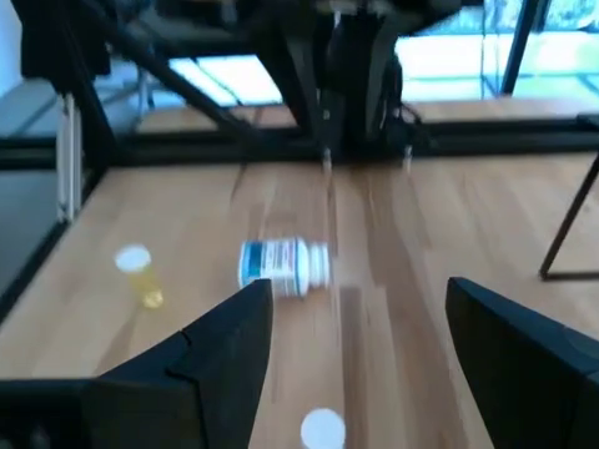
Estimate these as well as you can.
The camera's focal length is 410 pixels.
The estimated depth of the spot at column 313, row 228 from the camera is forty-six centimetres.
The camera's distance to the spot at column 537, row 46 comes out to three hundred two centimetres.
Depth-wise, of the spot at column 315, row 85 and the spot at column 388, row 395, the nearer is the spot at column 315, row 85.
Seen from the camera, the spot at column 154, row 281 lies at a depth of thirty-eight centimetres.
The spot at column 427, row 216 lies at roughly forty-six centimetres from the camera.
The distance between the lens and the spot at column 186, row 275 is forty-two centimetres.
